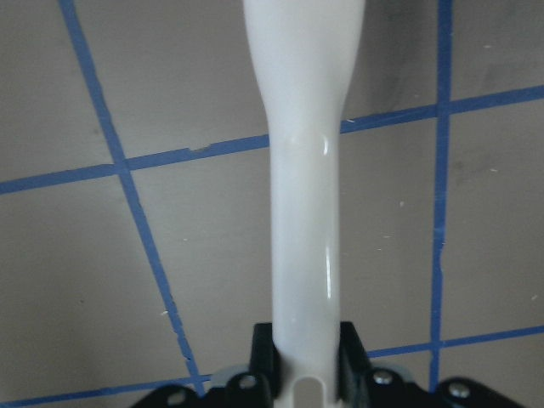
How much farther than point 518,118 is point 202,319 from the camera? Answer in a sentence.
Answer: Point 202,319 sits 80 millimeters further back.
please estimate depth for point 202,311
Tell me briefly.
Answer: 366 millimeters or so.
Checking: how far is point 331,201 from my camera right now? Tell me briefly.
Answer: Looks like 132 millimeters.
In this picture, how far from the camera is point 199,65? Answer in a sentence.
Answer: Its depth is about 270 millimeters.
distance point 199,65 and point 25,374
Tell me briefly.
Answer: approx 360 millimeters
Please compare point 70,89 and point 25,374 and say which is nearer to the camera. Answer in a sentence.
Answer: It's point 70,89.
